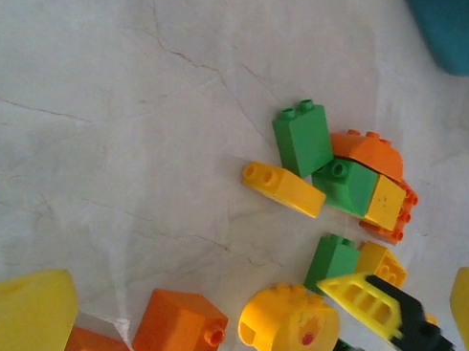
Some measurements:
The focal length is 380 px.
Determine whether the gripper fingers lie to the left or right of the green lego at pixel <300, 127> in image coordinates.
Left
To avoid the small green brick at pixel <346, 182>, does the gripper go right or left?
Left
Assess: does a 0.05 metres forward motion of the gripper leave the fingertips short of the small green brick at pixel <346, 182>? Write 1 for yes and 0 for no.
1
